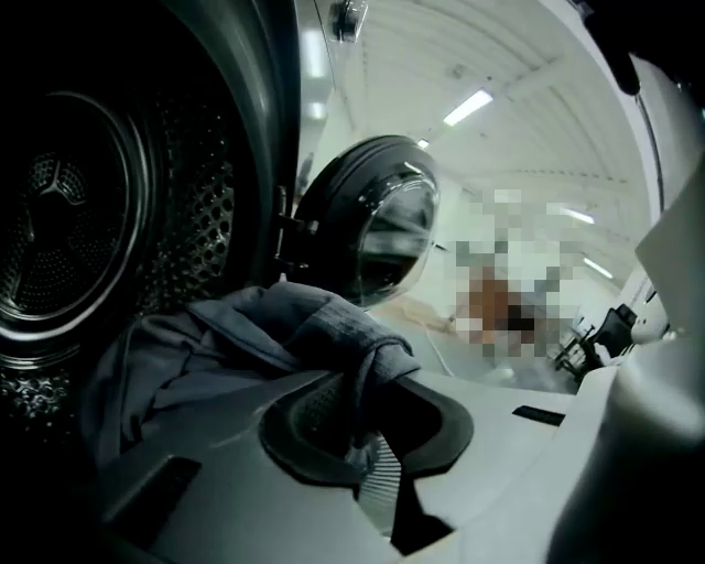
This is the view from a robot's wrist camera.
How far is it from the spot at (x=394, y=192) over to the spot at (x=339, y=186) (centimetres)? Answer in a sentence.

The vector from the spot at (x=394, y=192) to the spot at (x=339, y=186) has a length of 9.5 cm.

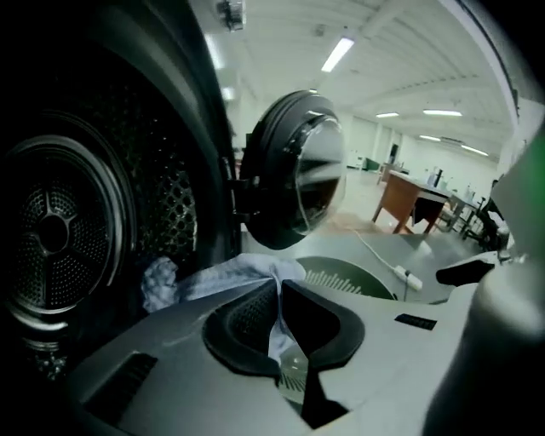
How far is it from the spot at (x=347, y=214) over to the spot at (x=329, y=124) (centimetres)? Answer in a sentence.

The vector from the spot at (x=347, y=214) to the spot at (x=329, y=124) has a length of 149.2 cm.

